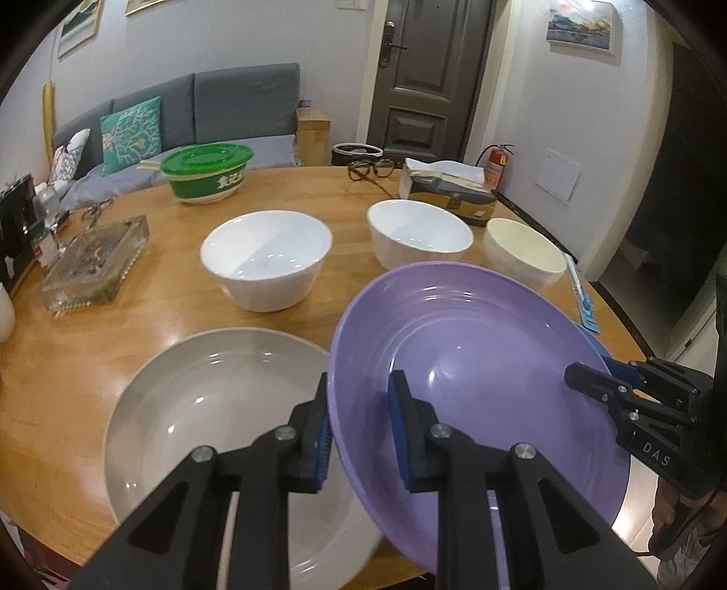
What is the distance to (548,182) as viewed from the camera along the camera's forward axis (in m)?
1.391

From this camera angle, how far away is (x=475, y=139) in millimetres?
1783

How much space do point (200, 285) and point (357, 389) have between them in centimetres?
23.5

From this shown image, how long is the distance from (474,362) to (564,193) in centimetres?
179.3

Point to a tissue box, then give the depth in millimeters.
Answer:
[450, 186], 408 millimeters

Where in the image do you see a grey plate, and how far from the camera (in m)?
[209, 418], 0.167 m

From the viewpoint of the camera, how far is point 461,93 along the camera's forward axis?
157.9 centimetres

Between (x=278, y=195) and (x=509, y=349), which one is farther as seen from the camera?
(x=278, y=195)

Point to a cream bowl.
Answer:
(523, 250)

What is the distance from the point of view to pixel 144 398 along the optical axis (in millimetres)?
151

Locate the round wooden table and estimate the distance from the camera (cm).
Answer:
(173, 218), 36.6 cm

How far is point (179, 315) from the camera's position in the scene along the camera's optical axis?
0.765 ft

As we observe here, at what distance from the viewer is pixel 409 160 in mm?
443

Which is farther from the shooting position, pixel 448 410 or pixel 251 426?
pixel 251 426

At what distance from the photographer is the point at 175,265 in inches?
11.18

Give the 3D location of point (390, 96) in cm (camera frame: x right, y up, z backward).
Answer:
(19.8, 148.4, -154.3)

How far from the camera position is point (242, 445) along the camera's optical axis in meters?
0.159

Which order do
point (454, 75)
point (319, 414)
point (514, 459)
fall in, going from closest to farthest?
1. point (514, 459)
2. point (319, 414)
3. point (454, 75)

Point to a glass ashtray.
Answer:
(96, 263)

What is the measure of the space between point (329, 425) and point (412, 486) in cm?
3.7

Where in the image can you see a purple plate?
(482, 390)

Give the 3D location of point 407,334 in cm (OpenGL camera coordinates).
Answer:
(2.6, -1.6, -16.0)

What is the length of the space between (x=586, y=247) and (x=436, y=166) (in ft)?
4.698
